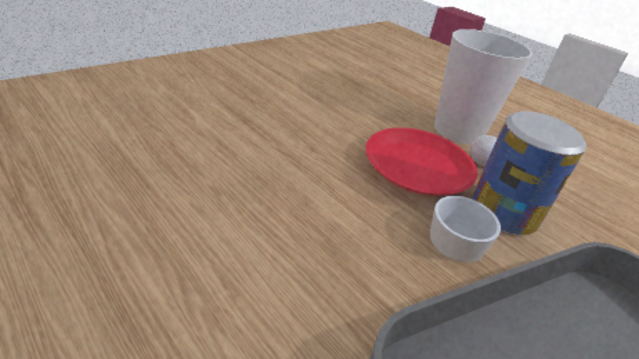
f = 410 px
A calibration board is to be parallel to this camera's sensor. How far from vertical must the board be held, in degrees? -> about 38 degrees
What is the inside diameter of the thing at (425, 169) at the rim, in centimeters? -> about 12 centimetres
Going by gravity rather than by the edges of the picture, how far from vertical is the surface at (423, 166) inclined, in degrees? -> about 90 degrees
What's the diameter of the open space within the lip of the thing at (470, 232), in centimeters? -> about 6 centimetres
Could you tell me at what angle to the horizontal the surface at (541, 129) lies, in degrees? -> about 0 degrees
